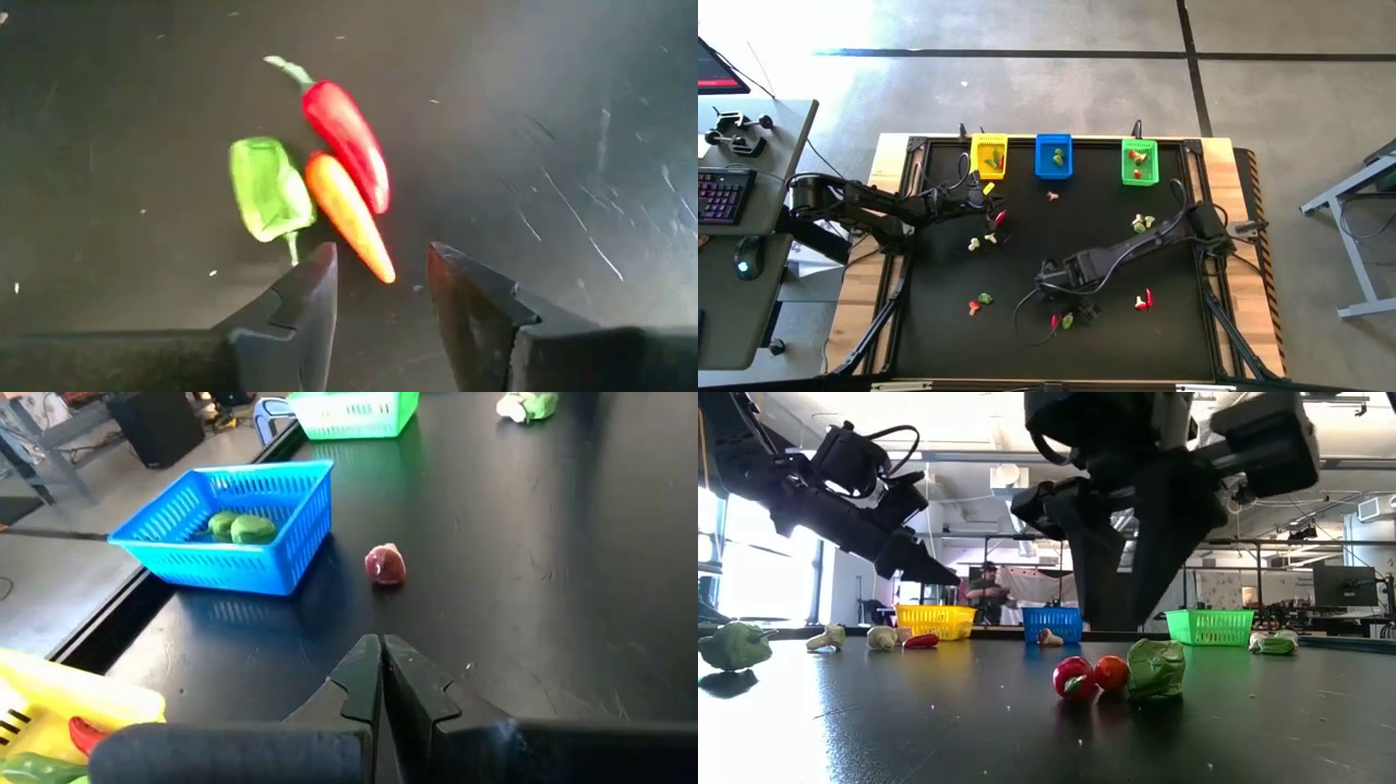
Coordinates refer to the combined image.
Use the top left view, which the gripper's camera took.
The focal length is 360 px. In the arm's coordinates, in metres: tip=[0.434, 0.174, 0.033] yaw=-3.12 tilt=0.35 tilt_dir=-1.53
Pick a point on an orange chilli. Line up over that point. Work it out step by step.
Orange chilli: pixel (349, 216)
Going straight down, the gripper lands at: (383, 244)
Offset right in the picture ≈ -0.013 m
Offset up in the picture ≈ 0.011 m
Picture right, in the arm's axes = (cos(yaw), sin(yaw)) = (cos(-3.12), sin(-3.12)) = (-1.000, -0.022)
Picture up, in the arm's axes = (-sin(yaw), cos(yaw)) = (0.022, -1.000)
Move = offset right · picture right + offset up · picture up = -0.013 · (-1.000, -0.022) + 0.011 · (0.022, -1.000) = (0.013, -0.011) m
Target = tip + move = (0.434, 0.174) + (0.013, -0.011) = (0.447, 0.163) m
Length of the move = √(0.013² + (-0.011)²) = 0.017 m
Lined up before moving (within 0.02 m)? 0.017 < 0.02, so yes
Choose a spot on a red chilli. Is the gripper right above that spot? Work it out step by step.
Red chilli: pixel (348, 143)
Going straight down, the gripper lands at: (383, 244)
Offset right in the picture ≈ -0.013 m
Offset up in the picture ≈ 0.038 m
Picture right, in the arm's axes = (cos(yaw), sin(yaw)) = (cos(-3.12), sin(-3.12)) = (-1.000, -0.022)
Picture up, in the arm's axes = (-sin(yaw), cos(yaw)) = (0.022, -1.000)
Move = offset right · picture right + offset up · picture up = -0.013 · (-1.000, -0.022) + 0.038 · (0.022, -1.000) = (0.014, -0.038) m
Target = tip + move = (0.434, 0.174) + (0.014, -0.038) = (0.448, 0.136) m
Length of the move = √(0.014² + (-0.038)²) = 0.040 m
Lined up (within 0.02 m)? 0.040 ≥ 0.02, so no
